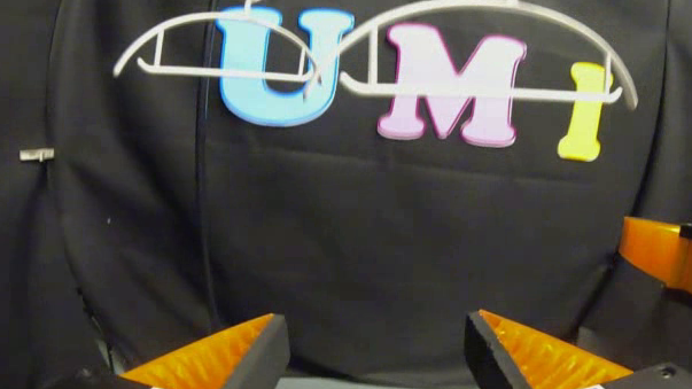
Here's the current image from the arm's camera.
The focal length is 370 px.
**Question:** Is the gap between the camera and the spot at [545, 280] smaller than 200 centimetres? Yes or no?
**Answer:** Yes

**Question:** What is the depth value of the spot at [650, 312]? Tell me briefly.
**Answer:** Around 75.5 centimetres.

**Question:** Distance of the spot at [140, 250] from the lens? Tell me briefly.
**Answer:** The spot at [140, 250] sits about 93.9 centimetres away.

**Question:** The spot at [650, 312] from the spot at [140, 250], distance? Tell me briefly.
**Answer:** My estimate is 150.0 centimetres.

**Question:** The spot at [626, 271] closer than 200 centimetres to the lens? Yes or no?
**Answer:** Yes

